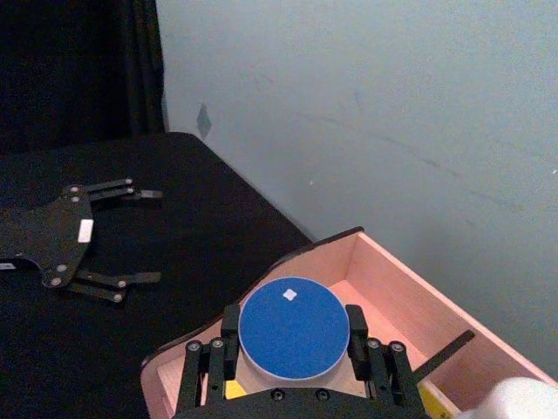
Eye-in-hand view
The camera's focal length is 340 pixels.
Prompt: The spot at (104, 132) vs the spot at (80, 253), which is nearer the lens?
Response: The spot at (80, 253).

Prompt: How far off is the spot at (390, 367) from whoever took this picture? Round it.
Response: About 0.13 meters.

Prompt: checking depth order, the spot at (242, 214) or the spot at (102, 70) nearer the camera?
Response: The spot at (242, 214).

